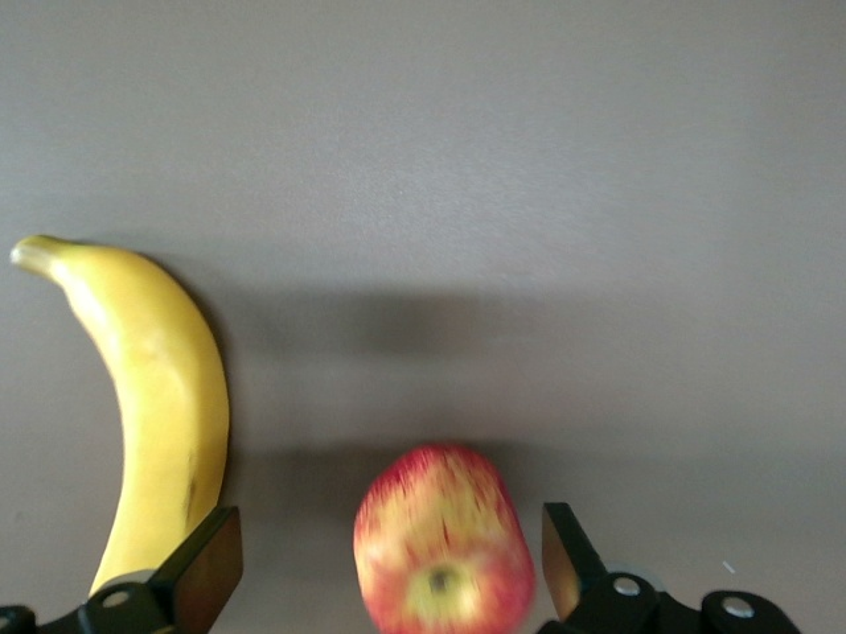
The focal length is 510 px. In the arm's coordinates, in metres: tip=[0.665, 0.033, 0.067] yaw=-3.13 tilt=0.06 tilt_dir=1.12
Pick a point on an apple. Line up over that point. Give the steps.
Apple: at (443, 548)
Where the gripper would land: (402, 473)
Offset right in the picture ≈ 0.016 m
Offset up in the picture ≈ -0.020 m
Picture right, in the arm's axes = (cos(yaw), sin(yaw)) = (cos(-3.13), sin(-3.13)) = (-1.000, -0.012)
Picture up, in the arm's axes = (-sin(yaw), cos(yaw)) = (0.012, -1.000)
Move = offset right × picture right + offset up × picture up = 0.016 × (-1.000, -0.012) + (-0.020) × (0.012, -1.000) = (-0.016, 0.020) m
New position = tip + move = (0.665, 0.033) + (-0.016, 0.020) = (0.649, 0.053) m
Length of the move = √((-0.016)² + 0.020²) = 0.026 m
Lined up before the move (within 0.02 m)? 0.026 ≥ 0.02, so no
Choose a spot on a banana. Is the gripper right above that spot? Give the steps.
Banana: at (159, 408)
Where the gripper would land: (402, 473)
Offset right in the picture ≈ -0.097 m
Offset up in the picture ≈ 0.024 m
Picture right, in the arm's axes = (cos(yaw), sin(yaw)) = (cos(-3.13), sin(-3.13)) = (-1.000, -0.012)
Picture up, in the arm's axes = (-sin(yaw), cos(yaw)) = (0.012, -1.000)
Move = offset right × picture right + offset up × picture up = -0.097 × (-1.000, -0.012) + 0.024 × (0.012, -1.000) = (0.097, -0.023) m
New position = tip + move = (0.665, 0.033) + (0.097, -0.023) = (0.762, 0.010) m
Length of the move = √(0.097² + (-0.023)²) = 0.100 m
Lined up (within 0.02 m)? 0.100 ≥ 0.02, so no
